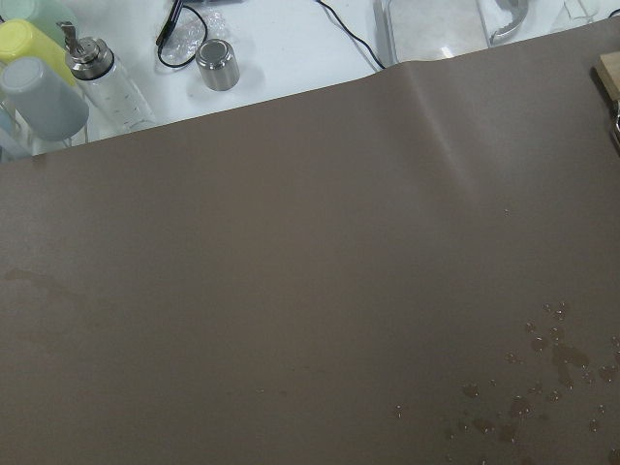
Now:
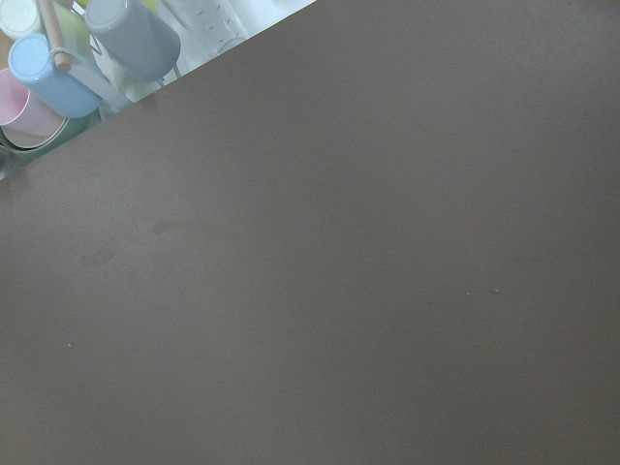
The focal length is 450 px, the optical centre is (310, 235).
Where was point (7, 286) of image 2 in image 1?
out of view
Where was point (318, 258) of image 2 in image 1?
[144, 334]
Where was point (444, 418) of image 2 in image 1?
out of view
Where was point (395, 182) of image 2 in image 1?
[229, 281]
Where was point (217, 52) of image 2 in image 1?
[124, 130]
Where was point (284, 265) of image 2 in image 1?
[112, 334]
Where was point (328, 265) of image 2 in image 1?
[151, 343]
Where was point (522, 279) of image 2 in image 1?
[307, 388]
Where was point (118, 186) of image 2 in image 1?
out of view
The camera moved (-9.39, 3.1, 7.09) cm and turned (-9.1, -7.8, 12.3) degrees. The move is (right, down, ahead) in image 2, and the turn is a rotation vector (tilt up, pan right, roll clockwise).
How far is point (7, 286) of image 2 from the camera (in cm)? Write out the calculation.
In image 1: out of view, so can't triangulate
Depth by eye ≈ 49.5 cm
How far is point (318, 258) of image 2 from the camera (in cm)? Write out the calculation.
In image 1: (144, 334)
Lens distortion: small
Corrected for the turn = (144, 334) rotated by (9.1, 7.8, -12.3) degrees = (229, 284)
Parallax in x = 229 − 318 = -89 px
Pixels from centre = 229 − 310 = -81 px
Depth = (focal length × move right − pixels from centre × move ahead) ÷ parallax = (450 × (-9.39) − (-81) × 7.09) ÷ (-89) = (-4225.5 − (-574.29)) ÷ (-89) = -3651.21 ÷ (-89) = 41.0 cm
